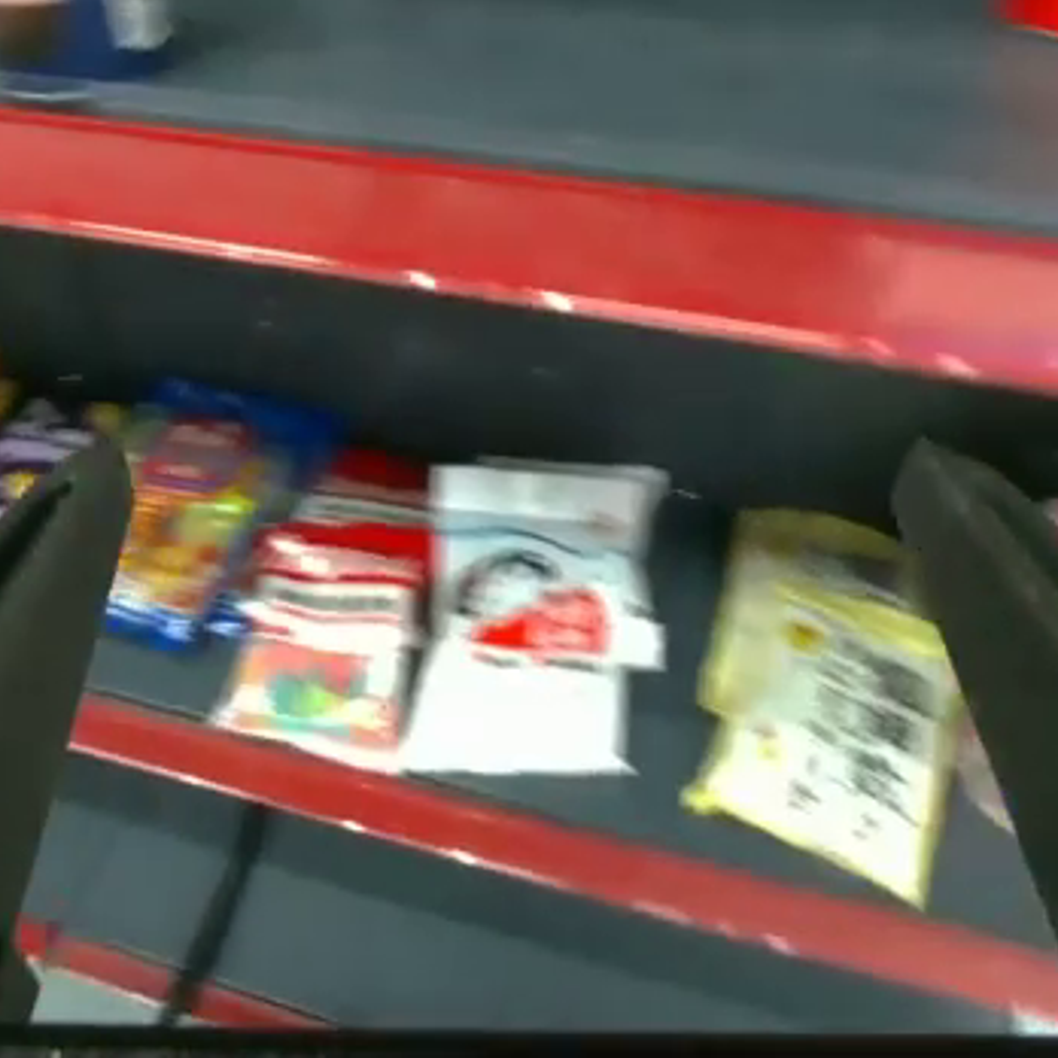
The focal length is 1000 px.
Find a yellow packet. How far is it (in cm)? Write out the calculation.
Pixel: (831, 758)
Edge pixels: (737, 705), (950, 769)
Span in pixels = √((950 − 737)² + (769 − 705)²) = 222 px
Actual span ≈ 13.0 cm
Depth = focal length × actual span / span in pixels = 1000 × 13.0 / 222 = 58.6 cm
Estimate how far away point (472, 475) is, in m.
0.718
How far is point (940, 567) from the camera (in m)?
0.117
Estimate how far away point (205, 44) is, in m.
0.396
